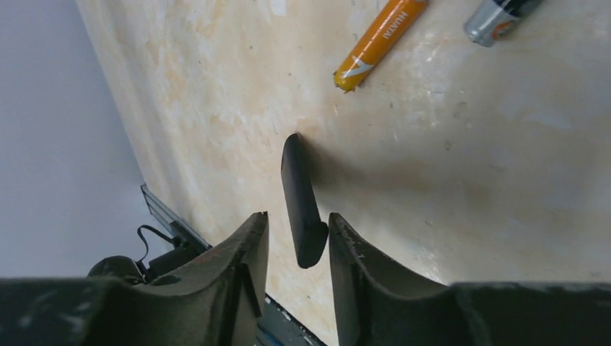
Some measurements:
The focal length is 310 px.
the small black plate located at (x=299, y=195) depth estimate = 14.6 centimeters
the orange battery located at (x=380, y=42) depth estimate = 10.5 centimeters
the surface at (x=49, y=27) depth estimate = 54.2 centimeters
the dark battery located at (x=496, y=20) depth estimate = 7.8 centimeters
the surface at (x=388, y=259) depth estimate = 9.0 centimeters
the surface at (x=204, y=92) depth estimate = 25.1 centimeters
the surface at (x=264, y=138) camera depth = 20.4 centimeters
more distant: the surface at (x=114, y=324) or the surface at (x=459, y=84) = The surface at (x=459, y=84)
